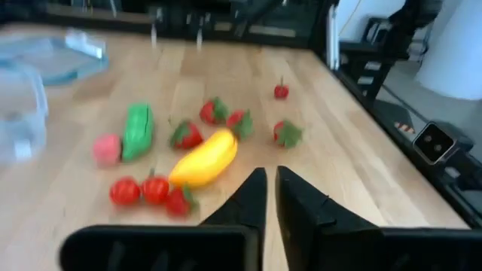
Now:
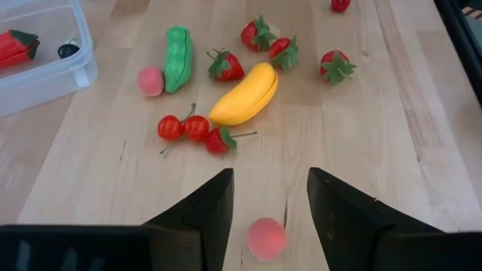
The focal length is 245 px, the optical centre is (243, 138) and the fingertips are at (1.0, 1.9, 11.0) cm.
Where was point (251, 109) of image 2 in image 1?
[212, 170]
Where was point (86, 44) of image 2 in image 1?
[40, 115]
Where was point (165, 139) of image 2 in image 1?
[117, 204]
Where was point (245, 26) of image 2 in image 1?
[204, 103]
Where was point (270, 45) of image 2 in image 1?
[227, 119]
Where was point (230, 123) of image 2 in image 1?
[192, 183]
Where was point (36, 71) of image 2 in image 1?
out of view
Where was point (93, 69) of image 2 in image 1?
[41, 142]
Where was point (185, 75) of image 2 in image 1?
[144, 144]
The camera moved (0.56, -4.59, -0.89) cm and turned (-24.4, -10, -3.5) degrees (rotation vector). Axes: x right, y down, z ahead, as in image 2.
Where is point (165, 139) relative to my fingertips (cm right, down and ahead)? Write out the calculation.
Same point in image 1: (117, 204)
Lens distortion: small
Corrected for the turn = (117, 204) rotated by (24.4, 10, 3.5) degrees = (169, 91)
Parallax in y = 91 - 139 = -48 px
Pixels from centre = 91 - 138 = -47 px
Depth = (focal length * move down - pixels from centre * move ahead) / parallax = (245 * (-4.59) - (-47) * (-0.89)) / (-48) = (-1124.55 - 41.83) / (-48) = -1166.38 / (-48) = 24.3 cm
Right of the camera = (x - centre x) * depth / focal length = (165 - 243) * 24.3 / 245 = -7.7 cm
Down from the camera = (y - centre y) * depth / focal length = (139 - 138) * 24.3 / 245 = 0.1 cm
From the fingertips = (right, down, depth) - fingertips = (-7.7, 0.1, 24.3) - (1.0, 1.9, 11.0) = (-8.7, -1.8, 13.3) cm
Is that point where the fingertips would close? no
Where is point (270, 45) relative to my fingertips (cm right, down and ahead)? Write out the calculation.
Same point in image 1: (227, 119)
Lens distortion: small
Corrected for the turn = (227, 119) rotated by (24.4, 10, 3.5) degrees = (276, 3)
Parallax in y = 3 - 45 = -42 px
Pixels from centre = 3 - 138 = -135 px
Depth = (focal length * move down - pixels from centre * move ahead) / parallax = (245 * (-4.59) - (-135) * (-0.89)) / (-42) = (-1124.55 - 120.15) / (-42) = -1244.7 / (-42) = 29.6 cm
Right of the camera = (x - centre x) * depth / focal length = (270 - 243) * 29.6 / 245 = 3.3 cm
Down from the camera = (y - centre y) * depth / focal length = (45 - 138) * 29.6 / 245 = -11.2 cm
From the fingertips = (right, down, depth) - fingertips = (3.3, -11.2, 29.6) - (1.0, 1.9, 11.0) = (2.3, -13.1, 18.6) cm
Is that point where the fingertips would close? no
